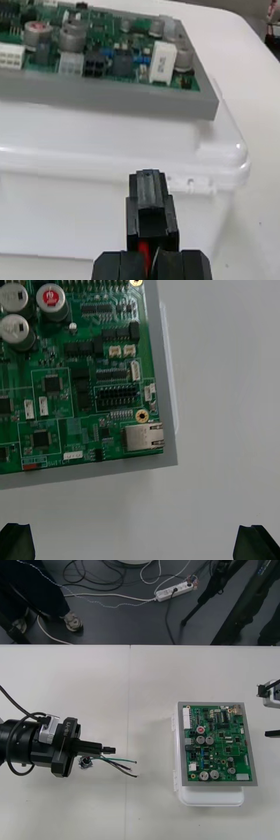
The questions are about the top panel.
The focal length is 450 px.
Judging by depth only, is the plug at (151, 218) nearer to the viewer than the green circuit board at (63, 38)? yes
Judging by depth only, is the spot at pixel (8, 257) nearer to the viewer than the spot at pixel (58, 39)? no
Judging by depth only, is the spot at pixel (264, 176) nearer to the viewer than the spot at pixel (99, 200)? no
